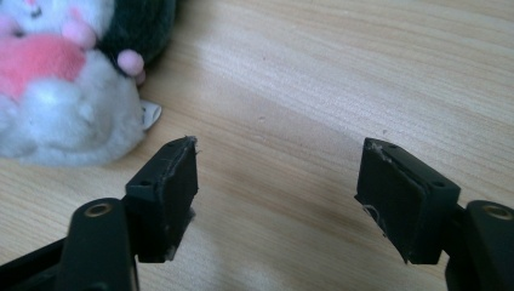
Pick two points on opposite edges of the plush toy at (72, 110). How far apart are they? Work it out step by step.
Real span: about 4.7 cm
Endpoints: (72, 38), (72, 165)
Span in pixels = 165 - 38 = 127 px
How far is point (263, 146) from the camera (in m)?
0.125
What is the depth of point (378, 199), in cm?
8.6
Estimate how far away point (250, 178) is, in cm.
12.2
